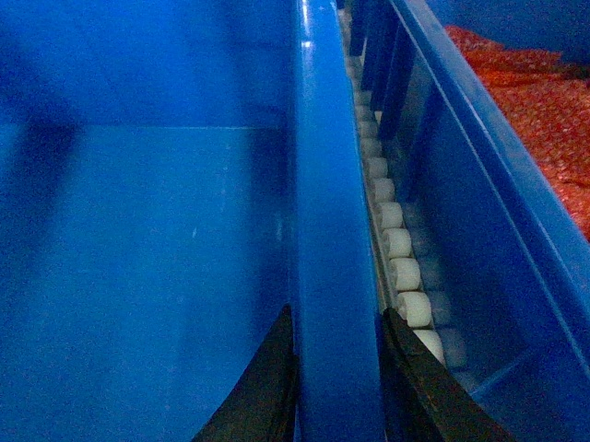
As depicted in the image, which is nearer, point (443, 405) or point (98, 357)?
point (443, 405)

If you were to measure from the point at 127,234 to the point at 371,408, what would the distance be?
0.230 m

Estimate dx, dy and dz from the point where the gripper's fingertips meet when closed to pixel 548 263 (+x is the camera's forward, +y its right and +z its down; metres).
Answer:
(0.032, 0.080, -0.010)

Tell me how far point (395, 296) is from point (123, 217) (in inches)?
9.07

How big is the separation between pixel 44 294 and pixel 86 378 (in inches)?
2.55

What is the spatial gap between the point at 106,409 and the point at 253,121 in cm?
22.0

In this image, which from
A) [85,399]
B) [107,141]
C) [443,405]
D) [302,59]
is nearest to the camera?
[443,405]

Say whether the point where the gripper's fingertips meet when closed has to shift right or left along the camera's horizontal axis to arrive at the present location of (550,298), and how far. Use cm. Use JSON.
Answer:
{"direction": "right", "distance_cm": 7.7}

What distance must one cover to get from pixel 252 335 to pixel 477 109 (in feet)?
0.590

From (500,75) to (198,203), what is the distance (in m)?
0.316

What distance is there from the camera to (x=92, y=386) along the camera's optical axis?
0.212m

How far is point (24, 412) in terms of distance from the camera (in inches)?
7.95

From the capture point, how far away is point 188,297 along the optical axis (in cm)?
23.6

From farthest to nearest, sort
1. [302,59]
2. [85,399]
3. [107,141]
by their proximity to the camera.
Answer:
[107,141]
[85,399]
[302,59]

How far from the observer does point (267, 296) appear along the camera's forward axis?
0.236m

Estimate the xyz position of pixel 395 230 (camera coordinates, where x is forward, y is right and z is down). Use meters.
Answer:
(0.358, 0.089, 0.002)

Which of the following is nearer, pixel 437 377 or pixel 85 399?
pixel 437 377

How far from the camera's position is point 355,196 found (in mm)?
91

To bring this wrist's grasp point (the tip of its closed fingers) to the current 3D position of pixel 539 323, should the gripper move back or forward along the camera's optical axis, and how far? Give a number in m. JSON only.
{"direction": "forward", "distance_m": 0.035}

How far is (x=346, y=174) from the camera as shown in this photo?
94 mm

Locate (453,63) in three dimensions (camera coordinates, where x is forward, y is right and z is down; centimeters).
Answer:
(21.4, 8.7, -9.6)

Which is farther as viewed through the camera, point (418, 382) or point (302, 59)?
point (302, 59)

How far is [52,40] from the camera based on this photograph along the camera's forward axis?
0.231 metres

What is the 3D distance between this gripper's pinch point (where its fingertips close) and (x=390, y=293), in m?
0.235

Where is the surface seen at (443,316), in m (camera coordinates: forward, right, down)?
(0.282, 0.108, 0.067)

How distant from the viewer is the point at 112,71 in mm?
253

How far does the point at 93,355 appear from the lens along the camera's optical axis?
0.220 m
